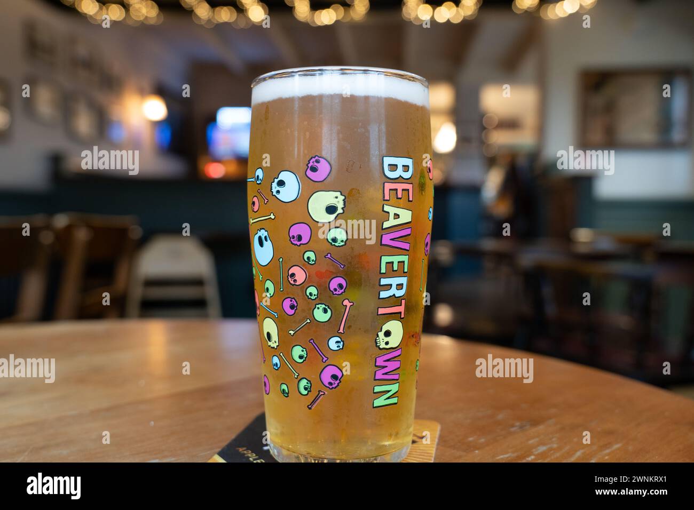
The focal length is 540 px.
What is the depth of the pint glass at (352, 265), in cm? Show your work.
Opposite edges: (339, 66), (339, 460)
True size ≈ 30.2 cm
Apparent size = 460 - 66 = 394 px
Distance = focal length × true size / apparent size = 540 × 30.2 / 394 = 41.4 cm
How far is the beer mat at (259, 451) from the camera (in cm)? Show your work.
Opposite edges: (233, 438), (439, 438)
True size ≈ 16.7 cm
Apparent size = 439 - 233 = 206 px
Distance = focal length × true size / apparent size = 540 × 16.7 / 206 = 43.8 cm
